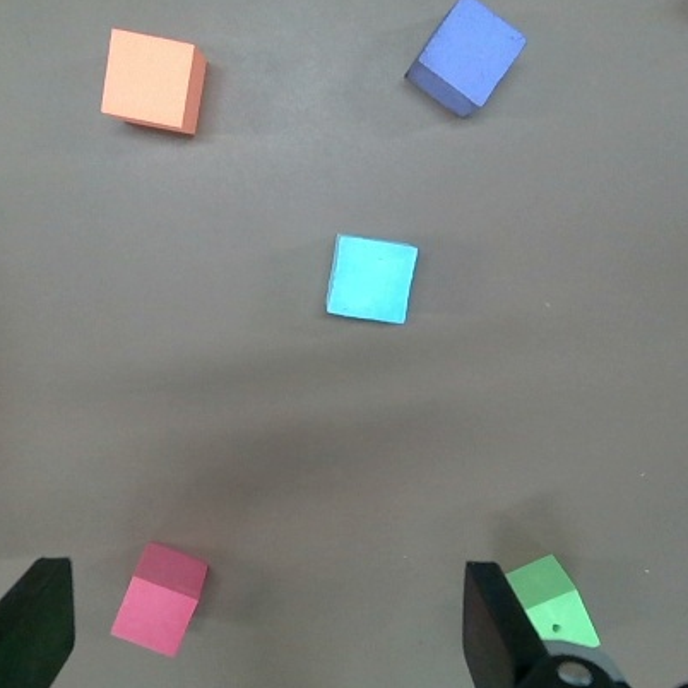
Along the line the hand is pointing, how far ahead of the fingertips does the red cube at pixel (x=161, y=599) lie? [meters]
0.376m or so.
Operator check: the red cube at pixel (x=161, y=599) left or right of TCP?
I'd say left.
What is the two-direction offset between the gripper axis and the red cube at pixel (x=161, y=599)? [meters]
The gripper should go 0.118m left and 0.203m down.
